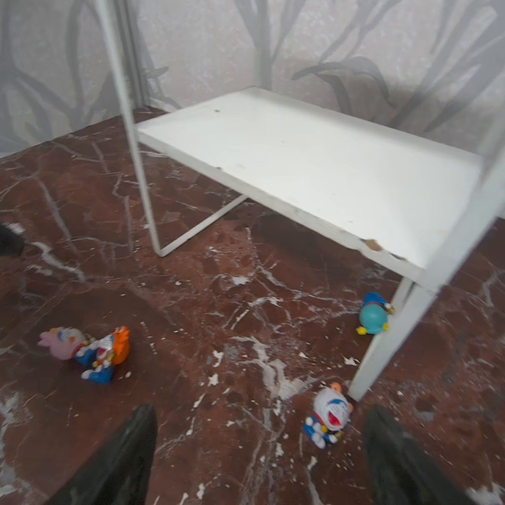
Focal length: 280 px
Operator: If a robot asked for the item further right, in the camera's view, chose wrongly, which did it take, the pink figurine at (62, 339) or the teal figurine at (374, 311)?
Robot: the pink figurine
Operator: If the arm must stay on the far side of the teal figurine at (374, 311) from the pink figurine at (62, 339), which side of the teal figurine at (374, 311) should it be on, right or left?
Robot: right
